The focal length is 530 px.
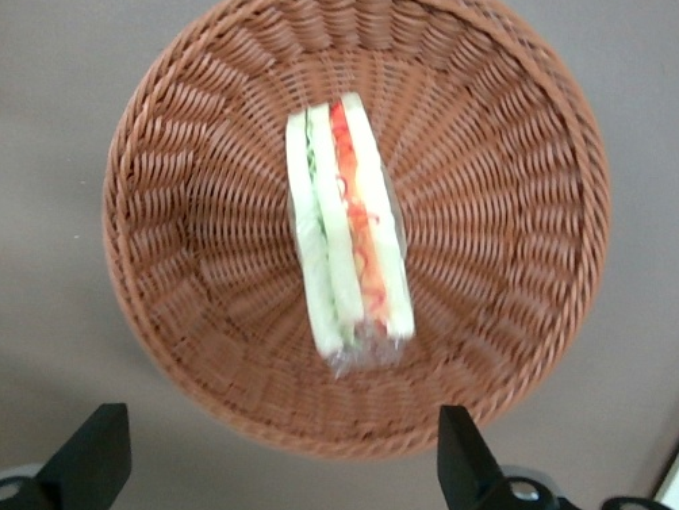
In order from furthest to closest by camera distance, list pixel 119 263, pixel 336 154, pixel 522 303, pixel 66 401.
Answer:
pixel 66 401, pixel 522 303, pixel 119 263, pixel 336 154

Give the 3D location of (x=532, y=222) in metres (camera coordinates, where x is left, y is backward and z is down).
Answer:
(-0.122, -0.335, -0.021)

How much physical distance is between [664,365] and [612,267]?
3.45 inches

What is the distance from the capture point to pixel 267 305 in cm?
35.9

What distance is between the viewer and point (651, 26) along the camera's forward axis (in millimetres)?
329

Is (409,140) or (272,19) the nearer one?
(272,19)

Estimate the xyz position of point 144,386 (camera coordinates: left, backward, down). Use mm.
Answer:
(145, -385, 97)

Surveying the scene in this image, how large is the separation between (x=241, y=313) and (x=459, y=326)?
149 millimetres

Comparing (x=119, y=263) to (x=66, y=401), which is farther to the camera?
(x=66, y=401)

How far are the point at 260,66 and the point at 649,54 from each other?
246 mm

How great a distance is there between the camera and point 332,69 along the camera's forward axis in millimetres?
322

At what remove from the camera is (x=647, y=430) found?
0.398 m

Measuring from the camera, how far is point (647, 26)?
329 millimetres

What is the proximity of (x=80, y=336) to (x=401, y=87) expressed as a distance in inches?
11.12

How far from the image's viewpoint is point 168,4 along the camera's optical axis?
0.322 metres

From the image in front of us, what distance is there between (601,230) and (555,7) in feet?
0.471

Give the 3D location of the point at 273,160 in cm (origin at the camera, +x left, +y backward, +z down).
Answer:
(4.2, -33.2, -6.0)

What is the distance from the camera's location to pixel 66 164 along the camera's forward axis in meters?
0.345

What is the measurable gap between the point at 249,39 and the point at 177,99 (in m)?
0.053

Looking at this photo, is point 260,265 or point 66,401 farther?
point 66,401

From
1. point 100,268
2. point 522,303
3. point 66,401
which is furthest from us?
point 66,401

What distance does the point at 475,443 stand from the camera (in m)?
0.125

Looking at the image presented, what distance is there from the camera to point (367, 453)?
1.104 feet
